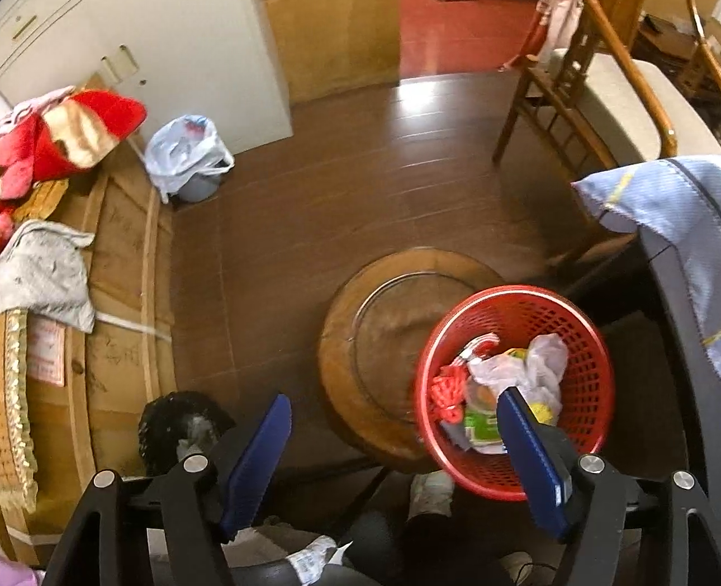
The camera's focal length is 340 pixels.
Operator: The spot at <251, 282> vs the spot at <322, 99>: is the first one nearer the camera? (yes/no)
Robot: Yes
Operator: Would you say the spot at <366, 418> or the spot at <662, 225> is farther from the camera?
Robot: spot at <366, 418>
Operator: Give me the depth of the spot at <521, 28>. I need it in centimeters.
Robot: 165.7
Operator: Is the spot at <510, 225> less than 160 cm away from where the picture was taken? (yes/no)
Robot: Yes
